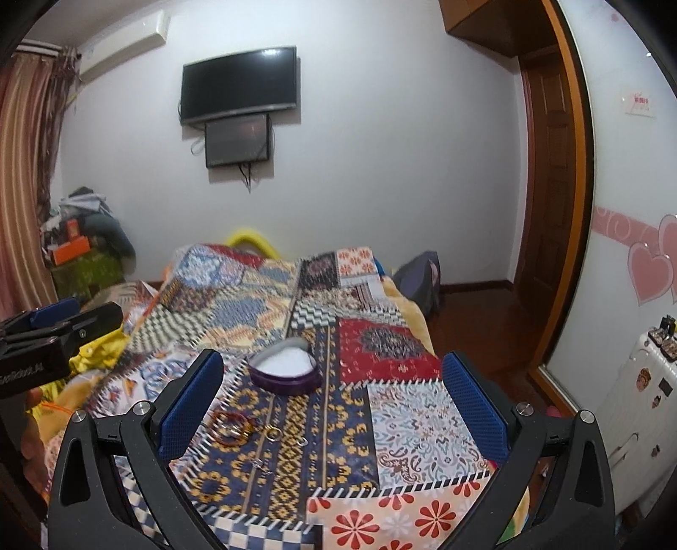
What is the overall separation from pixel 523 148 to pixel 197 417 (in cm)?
233.8

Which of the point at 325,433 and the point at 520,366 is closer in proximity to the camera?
the point at 325,433

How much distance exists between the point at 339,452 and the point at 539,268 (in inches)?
79.10

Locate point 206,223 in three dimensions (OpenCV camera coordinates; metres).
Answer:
(-0.797, -0.366, 1.523)

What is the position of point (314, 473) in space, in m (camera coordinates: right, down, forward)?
(-0.015, 0.188, 0.203)

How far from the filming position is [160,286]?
0.970m

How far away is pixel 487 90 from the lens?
1.285 m

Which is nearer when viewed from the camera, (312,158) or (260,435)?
(260,435)

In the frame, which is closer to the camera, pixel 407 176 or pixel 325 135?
pixel 325 135

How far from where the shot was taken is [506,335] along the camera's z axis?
136.9cm

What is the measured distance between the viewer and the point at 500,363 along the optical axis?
1.149 metres

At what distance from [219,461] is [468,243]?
1.967m

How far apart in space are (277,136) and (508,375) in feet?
6.047

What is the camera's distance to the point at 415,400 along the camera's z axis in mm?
287

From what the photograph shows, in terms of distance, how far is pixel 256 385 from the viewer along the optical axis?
1.122 feet

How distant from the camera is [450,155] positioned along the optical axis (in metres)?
1.481

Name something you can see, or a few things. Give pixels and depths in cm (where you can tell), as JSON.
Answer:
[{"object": "white suitcase", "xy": [635, 423]}, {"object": "patchwork bed cover", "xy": [406, 411], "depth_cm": 26.8}, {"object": "purple heart-shaped box", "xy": [284, 373], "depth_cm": 33.8}, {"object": "wardrobe door", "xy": [626, 191]}, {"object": "TV", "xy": [239, 85], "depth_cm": 114.9}, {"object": "small ring", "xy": [274, 433]}]

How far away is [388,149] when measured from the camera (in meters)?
1.448
